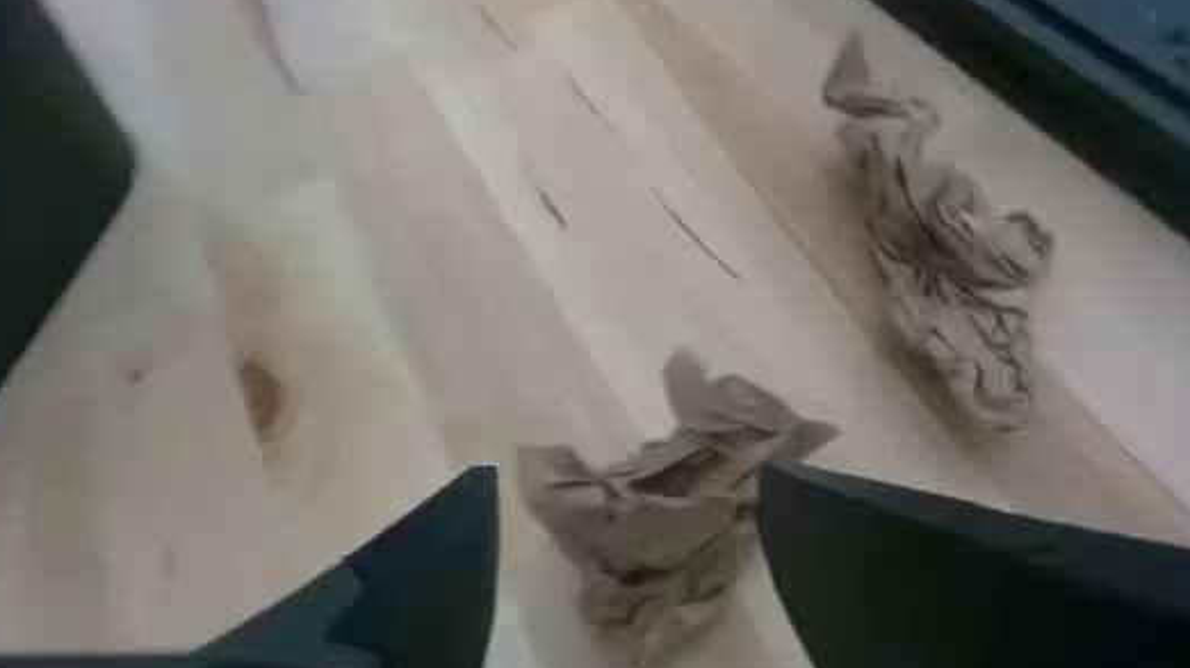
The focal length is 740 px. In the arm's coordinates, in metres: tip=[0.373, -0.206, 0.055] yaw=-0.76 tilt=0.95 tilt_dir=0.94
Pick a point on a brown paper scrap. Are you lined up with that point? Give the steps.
Brown paper scrap: pixel (666, 509)
Spot straight below the gripper: (653, 592)
Offset right in the picture ≈ 0.004 m
Offset up in the picture ≈ 0.011 m
Picture right, in the arm's axes = (cos(yaw), sin(yaw)) = (cos(-0.76), sin(-0.76)) = (0.725, -0.689)
Picture up, in the arm's axes = (-sin(yaw), cos(yaw)) = (0.689, 0.725)
Move = offset right × picture right + offset up × picture up = 0.004 × (0.725, -0.689) + 0.011 × (0.689, 0.725) = (0.010, 0.005) m
Goal = tip + move = (0.373, -0.206) + (0.010, 0.005) = (0.383, -0.201) m
Distance to move = √(0.010² + 0.005²) = 0.011 m
Lined up (within 0.02 m)? 0.011 < 0.02, so yes
